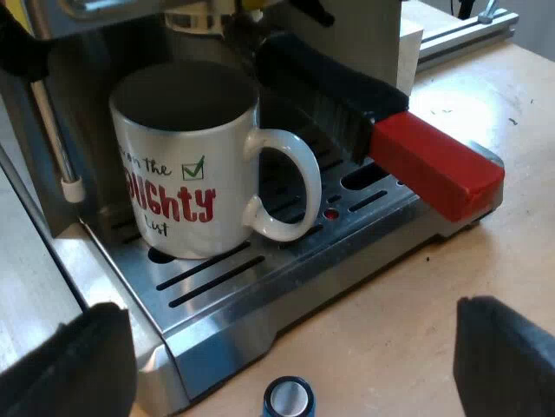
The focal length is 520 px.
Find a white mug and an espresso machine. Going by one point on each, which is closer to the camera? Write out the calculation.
White mug: pixel (192, 139), depth ≈ 26.7 cm
Espresso machine: pixel (206, 316), depth ≈ 29.8 cm
Comparison: 26.7 < 29.8
Closer to the camera: white mug
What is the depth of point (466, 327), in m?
0.113
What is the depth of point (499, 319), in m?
0.102
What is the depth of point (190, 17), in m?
0.243
